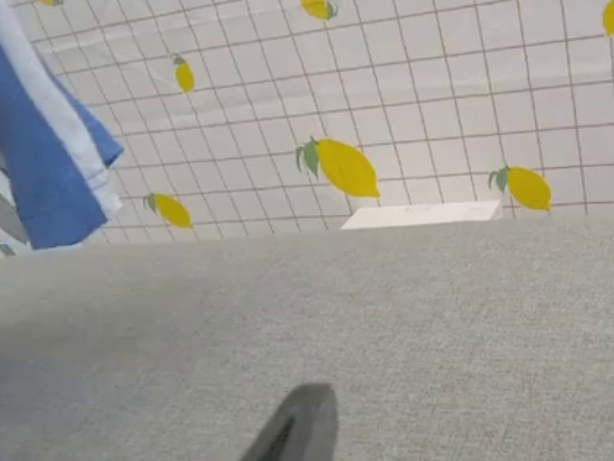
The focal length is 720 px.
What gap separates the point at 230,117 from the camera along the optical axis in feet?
3.589

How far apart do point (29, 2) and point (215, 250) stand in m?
0.793

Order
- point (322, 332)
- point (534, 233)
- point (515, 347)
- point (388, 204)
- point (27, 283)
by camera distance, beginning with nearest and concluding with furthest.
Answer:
point (515, 347)
point (322, 332)
point (534, 233)
point (27, 283)
point (388, 204)

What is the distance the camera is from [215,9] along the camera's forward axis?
3.332 ft

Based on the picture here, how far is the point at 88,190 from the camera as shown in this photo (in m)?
0.319

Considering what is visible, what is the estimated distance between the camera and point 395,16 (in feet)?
2.951

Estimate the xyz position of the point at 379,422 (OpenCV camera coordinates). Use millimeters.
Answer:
(26, 72, 266)

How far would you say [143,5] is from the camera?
1065 millimetres

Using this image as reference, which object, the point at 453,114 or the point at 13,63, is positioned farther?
the point at 453,114

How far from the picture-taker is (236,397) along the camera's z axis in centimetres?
31.3

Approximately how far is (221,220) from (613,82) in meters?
0.640

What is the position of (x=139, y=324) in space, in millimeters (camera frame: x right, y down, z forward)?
(-89, 52, 411)

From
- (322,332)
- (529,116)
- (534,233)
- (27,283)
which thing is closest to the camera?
(322,332)

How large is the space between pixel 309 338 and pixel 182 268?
0.161 m

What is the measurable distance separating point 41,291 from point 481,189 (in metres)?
0.600

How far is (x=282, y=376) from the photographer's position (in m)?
0.316

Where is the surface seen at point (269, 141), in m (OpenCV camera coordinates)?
(-0.048, -0.122, 1.079)

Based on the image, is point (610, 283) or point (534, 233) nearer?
point (610, 283)

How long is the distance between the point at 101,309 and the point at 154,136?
0.761 m

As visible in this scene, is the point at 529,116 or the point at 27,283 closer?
the point at 27,283

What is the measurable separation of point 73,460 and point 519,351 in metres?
0.190

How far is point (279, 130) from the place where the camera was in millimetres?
1063

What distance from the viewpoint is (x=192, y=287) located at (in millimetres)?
439
